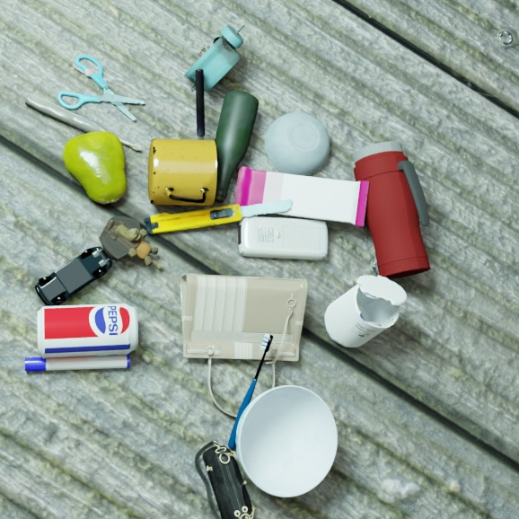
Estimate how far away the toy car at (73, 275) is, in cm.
116.0
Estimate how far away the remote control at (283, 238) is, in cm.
124.1
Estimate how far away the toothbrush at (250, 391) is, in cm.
114.5
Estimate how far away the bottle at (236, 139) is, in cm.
125.2
